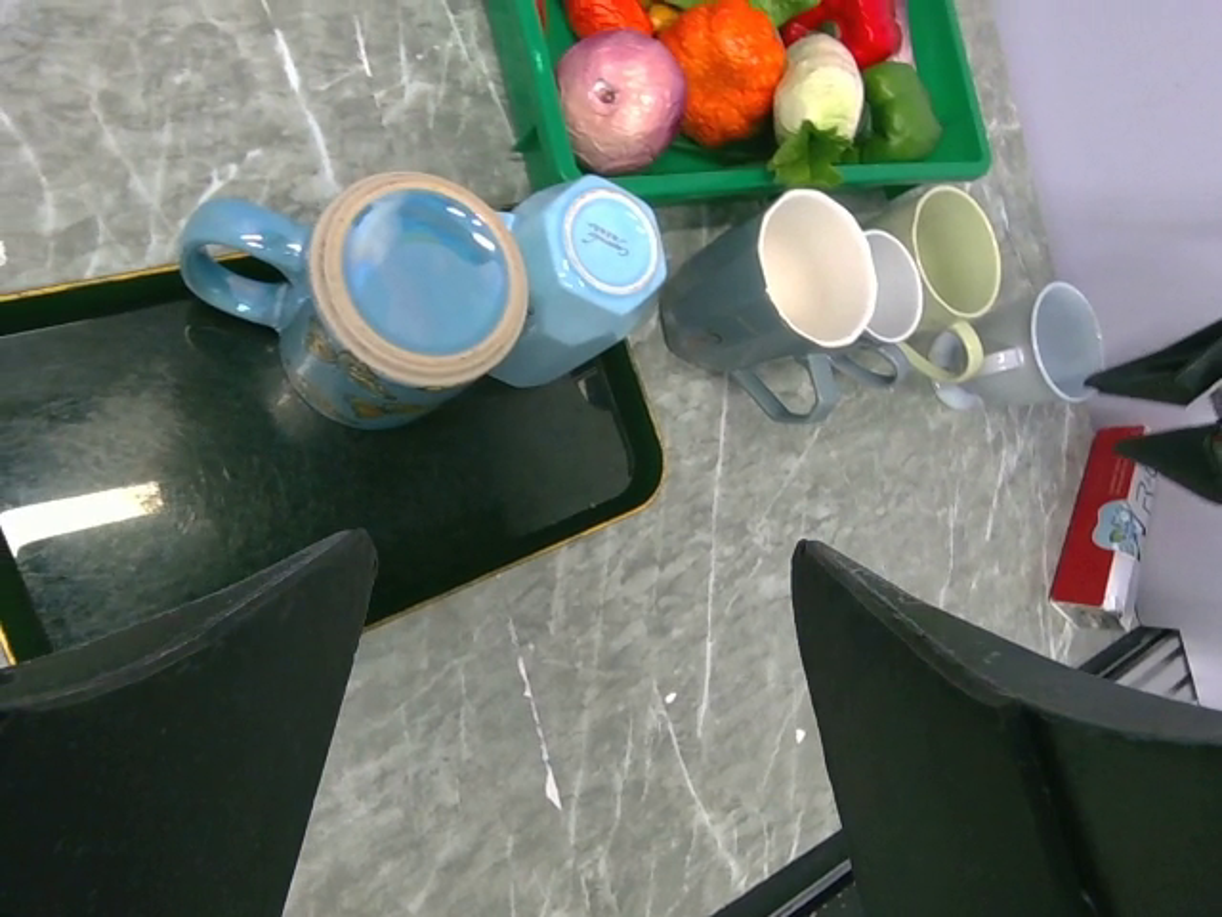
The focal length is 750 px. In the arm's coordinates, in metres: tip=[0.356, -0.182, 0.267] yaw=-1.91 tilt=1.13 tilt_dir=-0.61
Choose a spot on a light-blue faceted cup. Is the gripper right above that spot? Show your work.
Light-blue faceted cup: pixel (589, 277)
Where the gripper would land: (346, 574)
Error right in the image ~ 0.069 m
Error up in the image ~ 0.124 m
Image right, in the arm's axes = (cos(yaw), sin(yaw)) = (cos(-1.91), sin(-1.91)) = (-0.333, -0.943)
Image up, in the arm's axes = (-sin(yaw), cos(yaw)) = (0.943, -0.333)
Move = error right * image right + error up * image up = 0.069 * (-0.333, -0.943) + 0.124 * (0.943, -0.333) = (0.094, -0.106) m
Goal = tip + move = (0.356, -0.182) + (0.094, -0.106) = (0.450, -0.288) m
Distance to move = sqrt(0.094**2 + (-0.106)**2) = 0.142 m
Lined up (within 0.02 m)? 0.142 >= 0.02, so no
